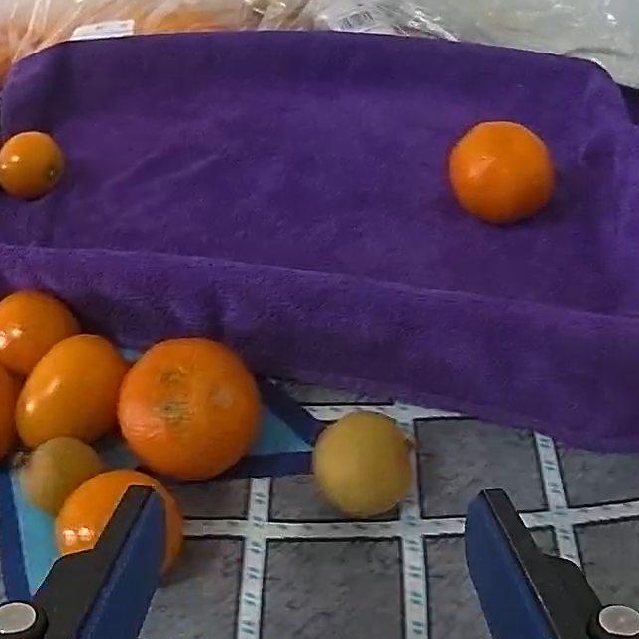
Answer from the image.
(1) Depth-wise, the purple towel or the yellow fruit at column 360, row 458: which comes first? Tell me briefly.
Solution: The yellow fruit, I think.
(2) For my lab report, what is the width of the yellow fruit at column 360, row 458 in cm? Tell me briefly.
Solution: Approximately 2.6 cm.
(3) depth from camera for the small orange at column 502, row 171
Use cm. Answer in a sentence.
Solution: The depth is 21.7 cm.
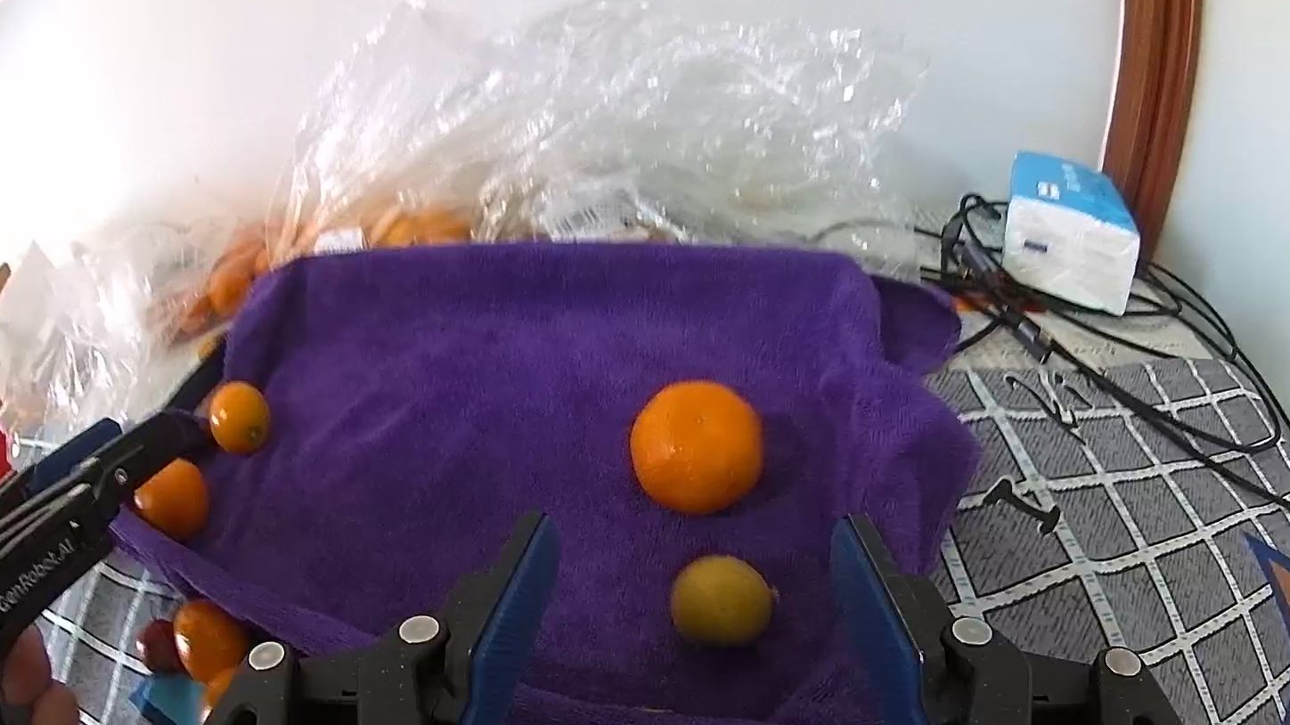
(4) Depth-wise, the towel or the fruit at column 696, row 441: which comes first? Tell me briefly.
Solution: The fruit, I think.
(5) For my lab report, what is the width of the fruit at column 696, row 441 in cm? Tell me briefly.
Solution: Approximately 4.1 cm.
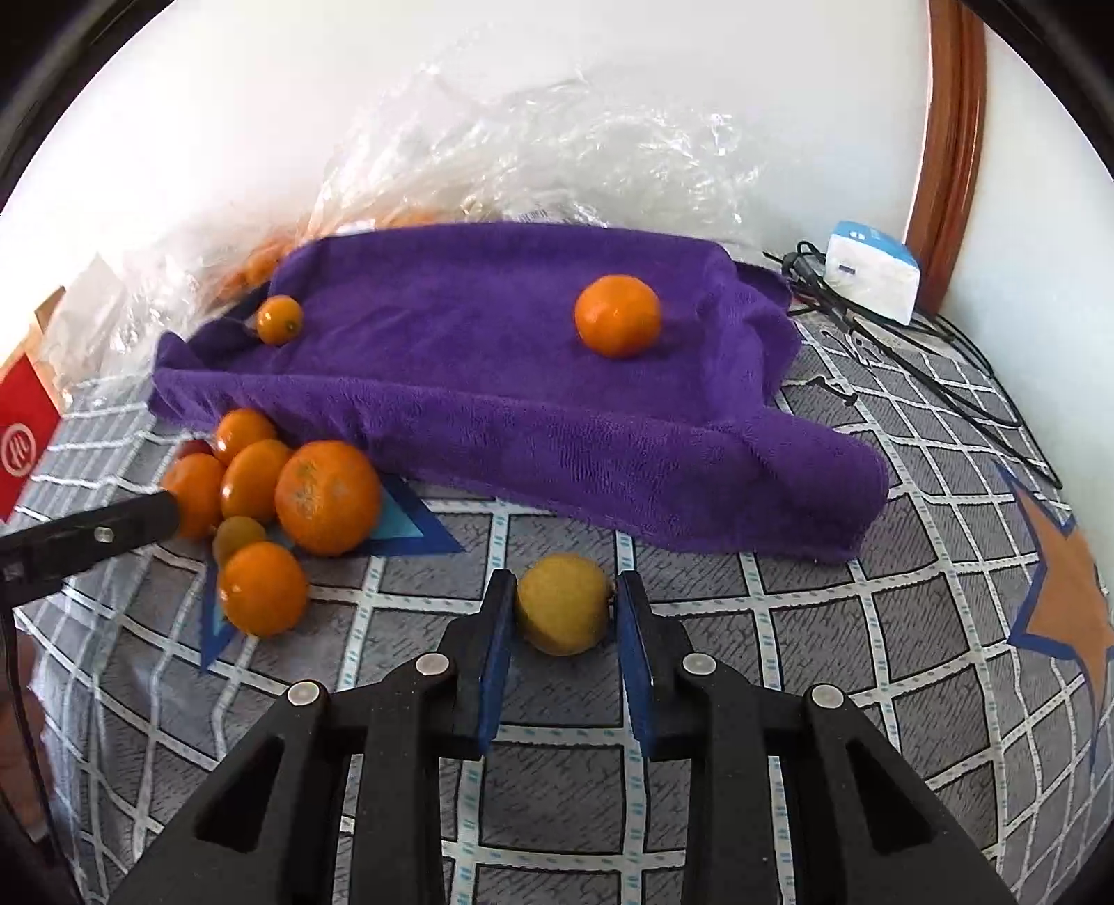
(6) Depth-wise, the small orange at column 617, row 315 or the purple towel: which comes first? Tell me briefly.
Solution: The small orange, I think.
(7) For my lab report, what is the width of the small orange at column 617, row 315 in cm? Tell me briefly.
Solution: Approximately 4.1 cm.
